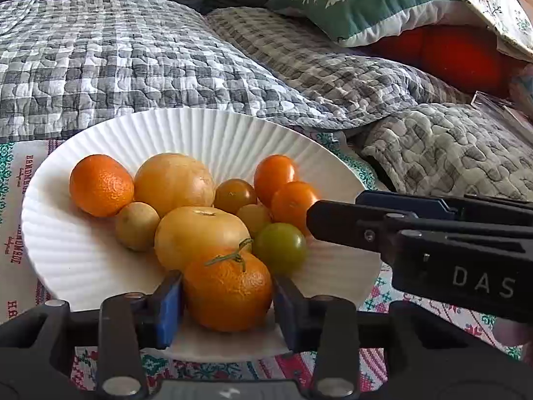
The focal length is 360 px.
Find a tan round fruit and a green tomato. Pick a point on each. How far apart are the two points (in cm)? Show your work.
Tan round fruit: at (171, 180), depth ≈ 20.6 cm
Green tomato: at (279, 246), depth ≈ 18.2 cm
Difference in the image plane ≈ 6.8 cm
Depth difference = 20.6 − 18.2 = 2.4 cm
Total distance = √(difference in the image plane² + depth difference²) = √(6.8² + 2.4²) = 7.2 cm
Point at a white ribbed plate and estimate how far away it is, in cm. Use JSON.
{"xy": [76, 256], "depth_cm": 17.1}
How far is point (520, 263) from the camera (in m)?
0.073
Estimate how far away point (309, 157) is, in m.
0.266
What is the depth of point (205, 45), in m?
0.408
